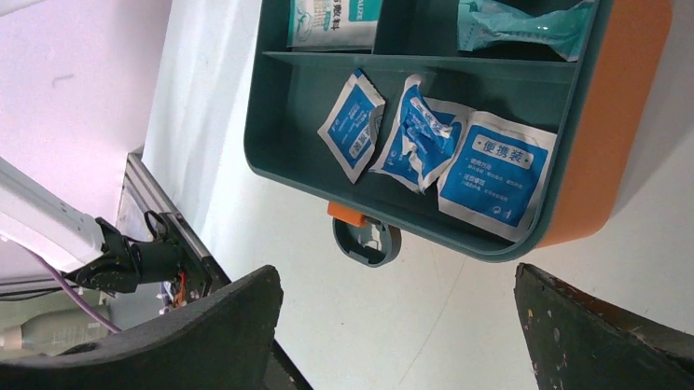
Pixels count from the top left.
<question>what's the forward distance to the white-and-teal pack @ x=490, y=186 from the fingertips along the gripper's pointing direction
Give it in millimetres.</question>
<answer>45 millimetres</answer>
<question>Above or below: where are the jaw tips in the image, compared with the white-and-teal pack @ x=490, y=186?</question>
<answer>below</answer>
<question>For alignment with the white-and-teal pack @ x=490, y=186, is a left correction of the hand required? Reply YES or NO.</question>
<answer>NO</answer>
